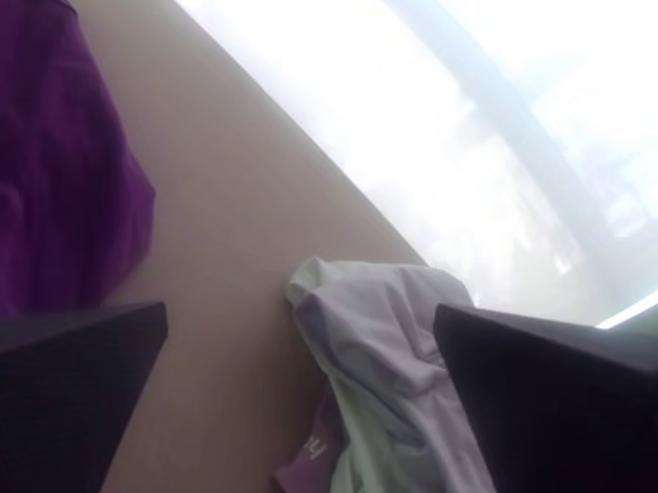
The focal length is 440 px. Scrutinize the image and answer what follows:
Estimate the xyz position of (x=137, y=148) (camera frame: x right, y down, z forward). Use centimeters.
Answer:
(-16.3, -8.1, 34.0)

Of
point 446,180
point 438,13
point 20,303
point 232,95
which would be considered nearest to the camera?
point 20,303

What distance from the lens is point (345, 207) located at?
50.1 cm

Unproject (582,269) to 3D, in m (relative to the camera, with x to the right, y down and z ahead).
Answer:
(0.457, 0.051, 0.691)

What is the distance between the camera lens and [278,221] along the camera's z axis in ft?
1.37

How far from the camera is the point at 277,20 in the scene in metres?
0.67

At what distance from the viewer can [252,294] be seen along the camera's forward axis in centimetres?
35.8

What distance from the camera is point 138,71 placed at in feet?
1.24

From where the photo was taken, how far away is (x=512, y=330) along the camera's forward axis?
0.251 ft

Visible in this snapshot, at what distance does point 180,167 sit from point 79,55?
0.14m

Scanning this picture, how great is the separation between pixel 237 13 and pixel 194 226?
1.704 ft

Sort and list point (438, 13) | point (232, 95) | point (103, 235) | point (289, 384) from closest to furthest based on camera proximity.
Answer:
point (103, 235) → point (289, 384) → point (232, 95) → point (438, 13)

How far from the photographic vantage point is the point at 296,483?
283mm

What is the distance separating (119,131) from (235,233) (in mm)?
135

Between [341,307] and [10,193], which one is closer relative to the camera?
[10,193]

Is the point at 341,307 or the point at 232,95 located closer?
the point at 341,307

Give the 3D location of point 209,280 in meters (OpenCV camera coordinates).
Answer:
(-0.093, 0.028, 0.335)

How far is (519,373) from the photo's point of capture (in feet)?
0.24

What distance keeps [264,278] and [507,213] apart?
0.49 metres

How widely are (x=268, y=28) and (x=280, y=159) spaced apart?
0.36 meters

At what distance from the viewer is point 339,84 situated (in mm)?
694

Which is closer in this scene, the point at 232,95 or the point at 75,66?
the point at 75,66

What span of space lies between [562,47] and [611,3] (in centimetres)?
11.0
